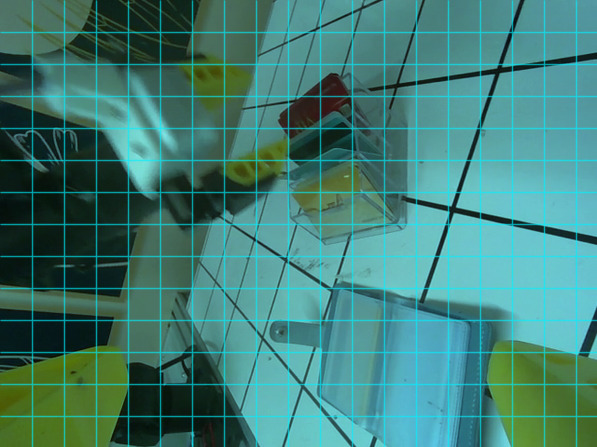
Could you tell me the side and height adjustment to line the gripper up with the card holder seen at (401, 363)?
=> right 6.9cm, then down 12.5cm
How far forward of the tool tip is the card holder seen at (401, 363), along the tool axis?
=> approximately 11.7cm
